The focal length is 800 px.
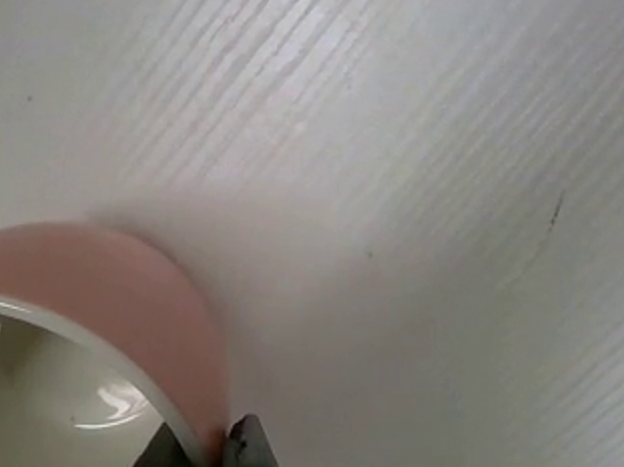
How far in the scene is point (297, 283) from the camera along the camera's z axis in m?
0.22

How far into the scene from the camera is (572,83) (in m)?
0.20

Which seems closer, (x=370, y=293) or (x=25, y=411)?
(x=25, y=411)

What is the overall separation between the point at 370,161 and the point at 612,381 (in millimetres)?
86

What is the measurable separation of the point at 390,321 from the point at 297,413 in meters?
0.04

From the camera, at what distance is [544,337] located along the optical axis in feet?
0.70

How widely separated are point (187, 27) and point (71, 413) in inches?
4.14

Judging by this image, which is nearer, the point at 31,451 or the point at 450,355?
the point at 31,451

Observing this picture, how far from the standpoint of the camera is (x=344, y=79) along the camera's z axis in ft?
0.68

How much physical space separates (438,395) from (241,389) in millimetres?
55

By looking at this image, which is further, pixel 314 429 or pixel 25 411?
pixel 314 429

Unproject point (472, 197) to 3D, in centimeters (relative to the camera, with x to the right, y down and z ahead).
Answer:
(4.0, -0.9, 20.8)

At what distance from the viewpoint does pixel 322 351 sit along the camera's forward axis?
219 millimetres

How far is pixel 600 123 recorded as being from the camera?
20.2 cm

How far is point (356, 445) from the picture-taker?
222 mm

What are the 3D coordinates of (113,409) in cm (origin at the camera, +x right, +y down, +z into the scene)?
(-5.3, 4.7, 20.6)

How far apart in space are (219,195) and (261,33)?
0.04m

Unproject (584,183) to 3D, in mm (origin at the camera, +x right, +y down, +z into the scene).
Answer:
(67, -12, 205)

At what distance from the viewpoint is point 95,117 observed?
21.4cm

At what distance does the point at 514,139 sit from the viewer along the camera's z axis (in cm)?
20.5

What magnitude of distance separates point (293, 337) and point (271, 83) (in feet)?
0.22
